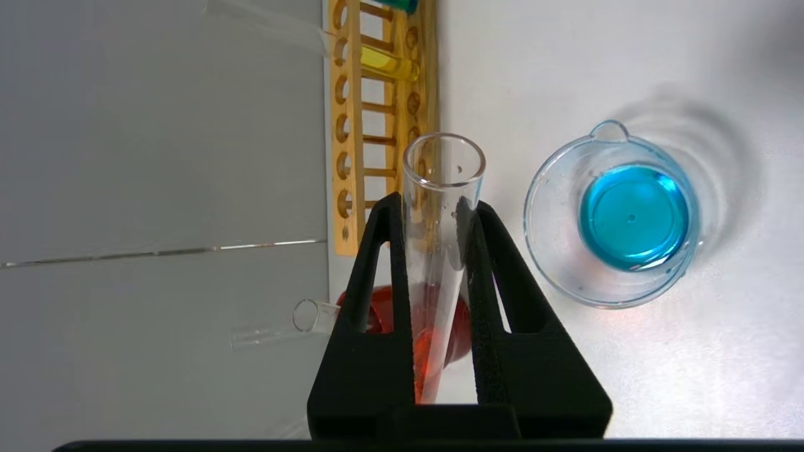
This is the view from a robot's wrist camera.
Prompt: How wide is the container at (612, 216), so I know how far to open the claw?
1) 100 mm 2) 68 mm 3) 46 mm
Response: 1

